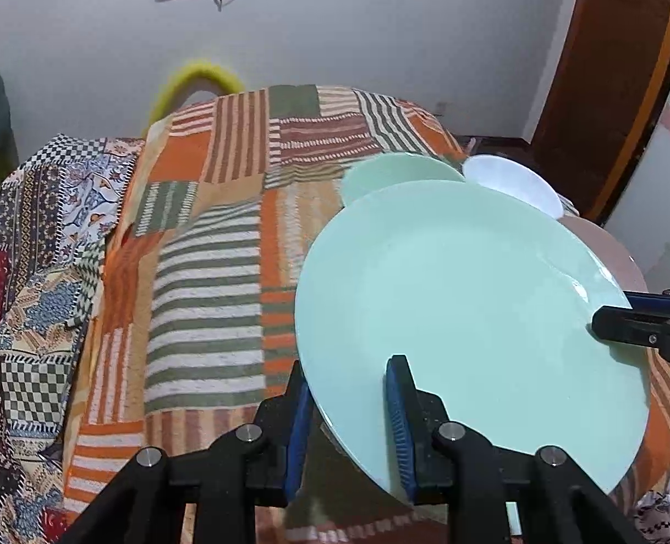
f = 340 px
**Question:** Can you tell how far pixel x=581, y=49 is from the camera, in m? Leave out the unit.
**Answer:** 1.329

**Question:** Which one is more in the foreground, pixel x=257, y=159 or pixel x=544, y=361?
**Answer:** pixel x=544, y=361

**Question:** Is pixel x=316, y=528 further away from the camera than pixel x=132, y=108?
**Answer:** no

